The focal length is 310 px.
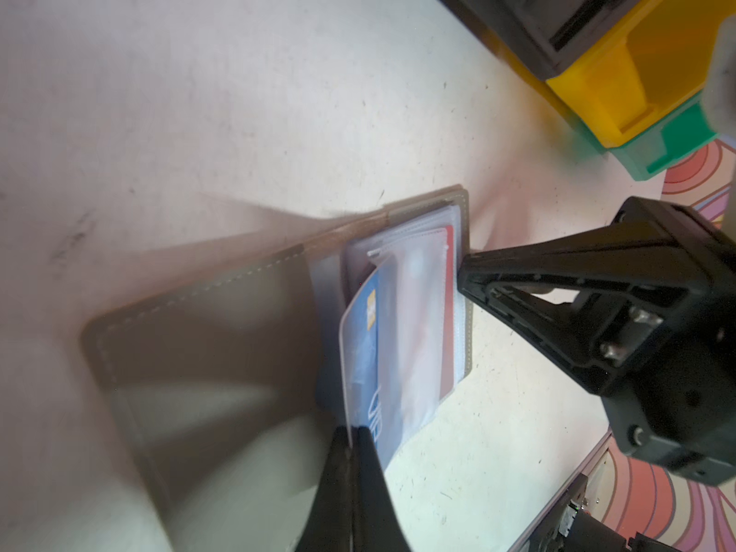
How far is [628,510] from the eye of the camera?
25.21 inches

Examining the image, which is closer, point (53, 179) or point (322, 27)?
point (53, 179)

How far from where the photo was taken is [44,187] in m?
0.06

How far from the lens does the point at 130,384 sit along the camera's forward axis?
0.08 m

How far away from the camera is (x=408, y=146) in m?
0.12

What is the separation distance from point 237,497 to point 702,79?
313 millimetres

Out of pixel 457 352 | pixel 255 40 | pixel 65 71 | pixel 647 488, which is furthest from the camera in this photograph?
pixel 647 488

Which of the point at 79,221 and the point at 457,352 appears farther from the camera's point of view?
the point at 457,352

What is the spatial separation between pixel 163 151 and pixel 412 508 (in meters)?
0.21

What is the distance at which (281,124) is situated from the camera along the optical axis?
0.09 m

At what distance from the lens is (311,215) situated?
0.10 meters

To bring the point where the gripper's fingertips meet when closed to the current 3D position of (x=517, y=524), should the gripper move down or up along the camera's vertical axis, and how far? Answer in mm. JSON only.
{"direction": "down", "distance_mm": 189}

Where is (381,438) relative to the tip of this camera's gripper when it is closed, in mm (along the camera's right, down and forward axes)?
(12, 12, 34)

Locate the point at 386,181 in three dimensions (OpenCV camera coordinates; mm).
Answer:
(7, -34, 120)

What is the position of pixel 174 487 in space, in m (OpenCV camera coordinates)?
(-0.059, 0.060, 0.090)

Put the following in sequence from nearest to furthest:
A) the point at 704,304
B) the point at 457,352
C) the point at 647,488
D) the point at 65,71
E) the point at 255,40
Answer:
the point at 65,71 < the point at 255,40 < the point at 704,304 < the point at 457,352 < the point at 647,488

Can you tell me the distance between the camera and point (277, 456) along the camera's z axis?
0.12m

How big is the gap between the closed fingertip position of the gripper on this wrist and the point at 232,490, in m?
0.05

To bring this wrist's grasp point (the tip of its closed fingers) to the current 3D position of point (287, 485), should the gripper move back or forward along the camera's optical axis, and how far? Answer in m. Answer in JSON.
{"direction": "forward", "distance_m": 0.026}

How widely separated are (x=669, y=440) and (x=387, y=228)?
12.8 cm

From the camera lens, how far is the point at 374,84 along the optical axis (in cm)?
10.8

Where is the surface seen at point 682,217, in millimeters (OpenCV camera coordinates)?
(142, -25, 149)

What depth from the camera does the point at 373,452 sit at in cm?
8.2

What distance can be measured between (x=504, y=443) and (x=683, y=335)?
18.1 cm

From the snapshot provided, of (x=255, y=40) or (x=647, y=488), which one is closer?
(x=255, y=40)

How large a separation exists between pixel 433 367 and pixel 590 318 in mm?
75

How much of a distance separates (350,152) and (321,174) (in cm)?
1.4
